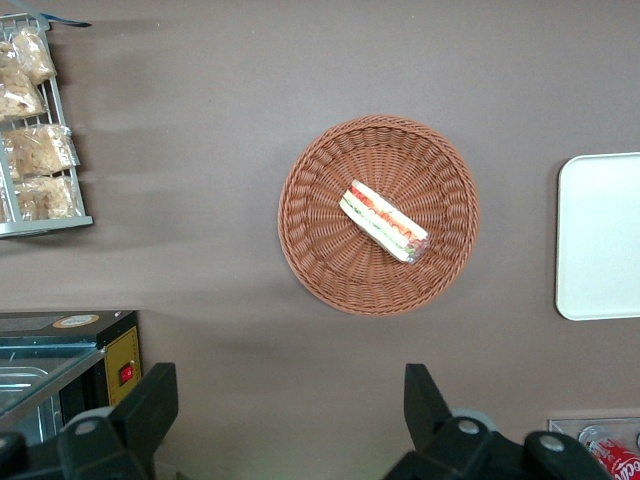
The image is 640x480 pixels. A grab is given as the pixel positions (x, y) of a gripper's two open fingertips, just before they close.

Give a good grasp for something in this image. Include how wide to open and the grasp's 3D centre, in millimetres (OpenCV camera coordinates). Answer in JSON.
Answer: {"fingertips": [[371, 252], [409, 205]], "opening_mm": 81, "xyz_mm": [92, -22, 528]}

